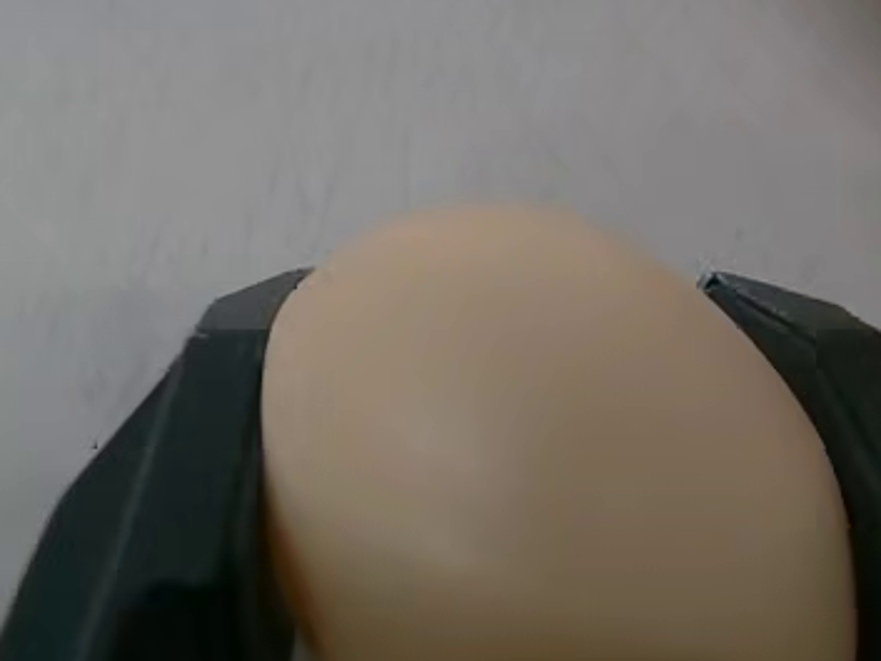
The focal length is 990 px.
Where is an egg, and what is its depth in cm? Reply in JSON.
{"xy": [557, 522], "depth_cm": 6.2}
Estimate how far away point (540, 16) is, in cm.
12.3
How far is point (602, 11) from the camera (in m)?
0.123
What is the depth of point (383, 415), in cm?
6.6
